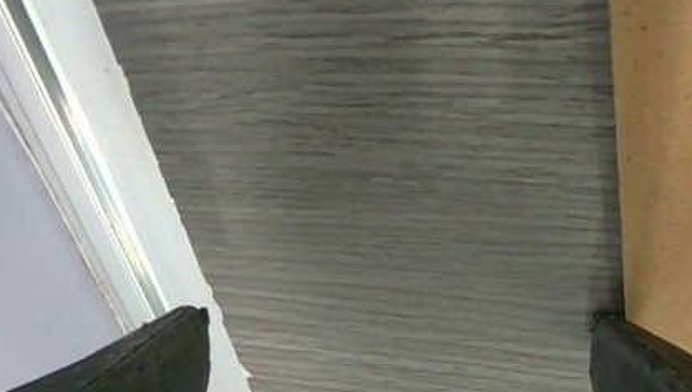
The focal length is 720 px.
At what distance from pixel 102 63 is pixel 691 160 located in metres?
0.127

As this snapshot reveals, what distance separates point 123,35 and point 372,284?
71mm

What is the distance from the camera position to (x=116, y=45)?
0.470ft

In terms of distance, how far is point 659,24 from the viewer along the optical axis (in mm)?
105

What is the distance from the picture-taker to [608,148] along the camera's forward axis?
0.120 m

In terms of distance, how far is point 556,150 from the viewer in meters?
0.124

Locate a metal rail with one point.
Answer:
(110, 246)

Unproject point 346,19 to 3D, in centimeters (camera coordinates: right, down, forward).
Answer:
(0.0, -3.0, 12.4)

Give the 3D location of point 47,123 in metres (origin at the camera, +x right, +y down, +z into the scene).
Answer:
(-0.090, -0.022, 0.228)

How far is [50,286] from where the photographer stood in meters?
0.257

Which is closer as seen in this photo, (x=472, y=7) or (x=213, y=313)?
(x=472, y=7)

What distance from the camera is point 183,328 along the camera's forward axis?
0.135 m

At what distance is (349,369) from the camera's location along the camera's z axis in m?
0.180

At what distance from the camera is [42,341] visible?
254 millimetres

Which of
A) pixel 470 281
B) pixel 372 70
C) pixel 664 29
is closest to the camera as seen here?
pixel 664 29

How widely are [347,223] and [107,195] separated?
0.286ft

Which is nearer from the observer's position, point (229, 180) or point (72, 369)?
point (72, 369)

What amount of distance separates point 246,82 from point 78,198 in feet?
0.410
